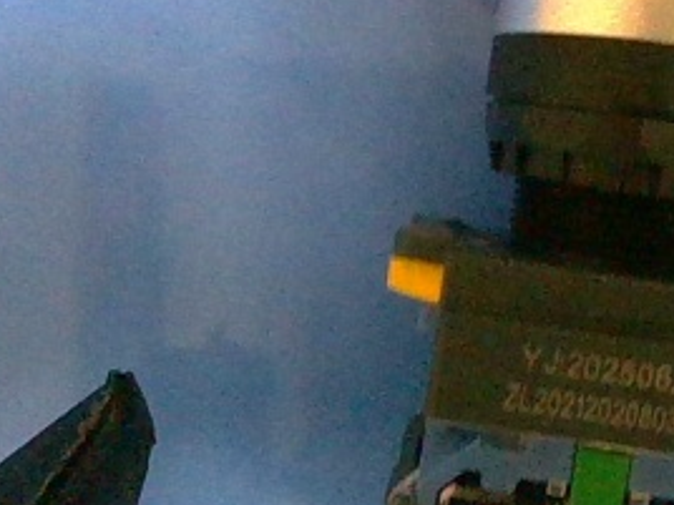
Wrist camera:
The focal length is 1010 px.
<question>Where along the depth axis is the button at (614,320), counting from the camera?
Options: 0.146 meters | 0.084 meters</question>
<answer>0.084 meters</answer>
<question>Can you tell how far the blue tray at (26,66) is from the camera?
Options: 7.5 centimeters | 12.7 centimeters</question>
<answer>12.7 centimeters</answer>
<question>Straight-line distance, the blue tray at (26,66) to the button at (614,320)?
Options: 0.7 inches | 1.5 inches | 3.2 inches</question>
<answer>3.2 inches</answer>
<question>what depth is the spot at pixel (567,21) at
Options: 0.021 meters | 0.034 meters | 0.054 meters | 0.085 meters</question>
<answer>0.085 meters</answer>
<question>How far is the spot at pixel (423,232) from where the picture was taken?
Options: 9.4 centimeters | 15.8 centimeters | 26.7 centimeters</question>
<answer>9.4 centimeters</answer>
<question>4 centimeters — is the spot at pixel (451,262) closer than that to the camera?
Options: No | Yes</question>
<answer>No</answer>
